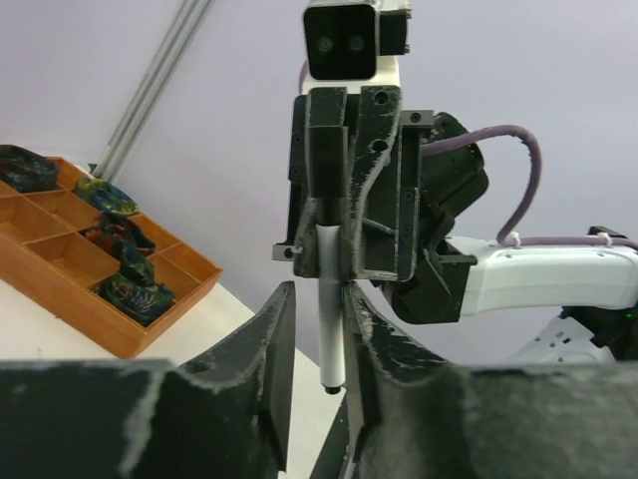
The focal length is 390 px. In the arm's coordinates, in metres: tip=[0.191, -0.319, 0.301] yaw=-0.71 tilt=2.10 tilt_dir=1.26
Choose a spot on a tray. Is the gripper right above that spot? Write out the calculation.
Tray: pixel (36, 266)
Going straight down, the gripper lands at: (318, 289)
Gap right in the image: about -0.225 m
Gap up in the image: about 0.272 m
Image right, in the arm's axes = (cos(yaw), sin(yaw)) = (cos(-0.71), sin(-0.71)) = (0.758, -0.652)
Image up, in the arm's axes = (-sin(yaw), cos(yaw)) = (0.652, 0.758)
Move = gap right * image right + gap up * image up = -0.225 * (0.758, -0.652) + 0.272 * (0.652, 0.758) = (0.007, 0.353) m
Goal = tip + move = (0.191, -0.319) + (0.007, 0.353) = (0.198, 0.034) m
Distance to move = sqrt(0.007^2 + 0.353^2) = 0.353 m
Lined up (within 0.02 m)? 0.353 >= 0.02, so no
